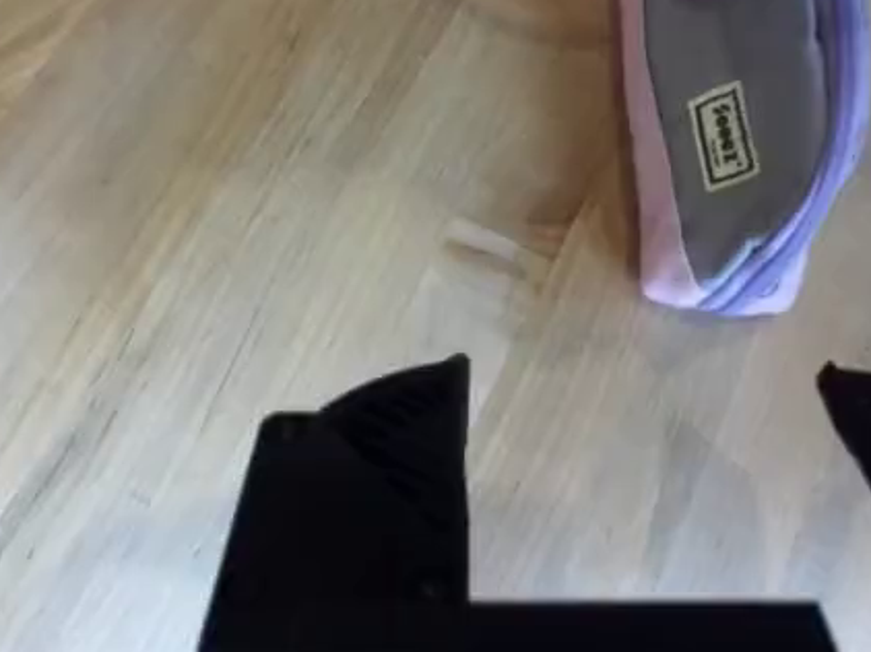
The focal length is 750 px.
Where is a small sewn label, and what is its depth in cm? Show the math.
Pixel: (725, 149)
Endpoints: (697, 142), (749, 130)
Apparent size = sqrt((749 - 697)^2 + (142 - 130)^2) = 53 px
Physical size ≈ 1.9 cm
Distance = focal length * physical size / apparent size = 750 * 1.9 / 53 = 26.9 cm
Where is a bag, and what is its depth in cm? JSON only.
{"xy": [744, 34], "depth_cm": 28.3}
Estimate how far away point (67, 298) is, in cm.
29.4
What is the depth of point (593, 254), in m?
0.326
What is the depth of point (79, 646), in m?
0.264
